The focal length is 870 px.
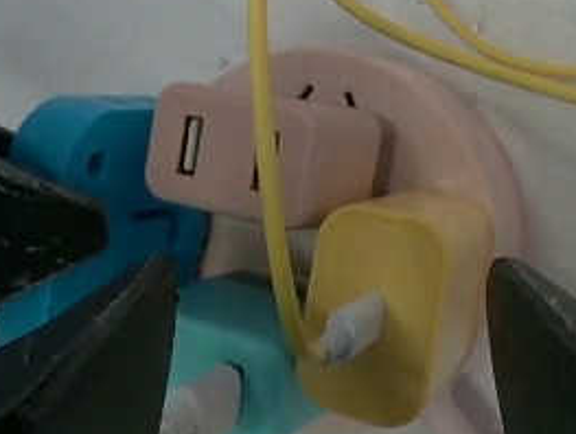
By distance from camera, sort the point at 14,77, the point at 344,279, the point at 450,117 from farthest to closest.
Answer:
the point at 14,77
the point at 450,117
the point at 344,279

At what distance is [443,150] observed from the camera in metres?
0.204

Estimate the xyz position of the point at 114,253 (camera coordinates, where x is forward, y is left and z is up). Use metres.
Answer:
(0.198, 0.039, -0.008)

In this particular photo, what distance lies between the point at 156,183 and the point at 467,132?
2.99 inches

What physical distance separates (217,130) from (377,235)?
1.55 inches

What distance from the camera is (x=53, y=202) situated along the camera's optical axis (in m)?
0.169

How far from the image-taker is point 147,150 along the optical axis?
0.184 meters

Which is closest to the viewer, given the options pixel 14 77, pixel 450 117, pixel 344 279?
pixel 344 279

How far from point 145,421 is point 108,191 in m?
0.075

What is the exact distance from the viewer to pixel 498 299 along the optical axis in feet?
0.457

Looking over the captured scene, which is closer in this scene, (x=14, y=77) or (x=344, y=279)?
(x=344, y=279)

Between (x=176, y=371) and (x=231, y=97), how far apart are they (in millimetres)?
59

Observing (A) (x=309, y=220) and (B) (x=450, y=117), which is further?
(B) (x=450, y=117)

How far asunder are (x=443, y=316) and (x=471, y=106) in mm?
78

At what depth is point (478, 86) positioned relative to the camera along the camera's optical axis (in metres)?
0.225

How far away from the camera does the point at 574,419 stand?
0.096 metres

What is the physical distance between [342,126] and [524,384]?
0.083m

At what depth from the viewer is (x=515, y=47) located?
22.0 centimetres

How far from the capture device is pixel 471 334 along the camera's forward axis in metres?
0.188

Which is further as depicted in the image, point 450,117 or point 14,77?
point 14,77

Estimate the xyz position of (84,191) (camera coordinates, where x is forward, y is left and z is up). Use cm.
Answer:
(18.5, 4.3, 0.5)

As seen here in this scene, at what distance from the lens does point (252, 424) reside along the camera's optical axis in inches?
7.04

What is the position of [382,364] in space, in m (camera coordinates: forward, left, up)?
(0.169, -0.018, -0.029)
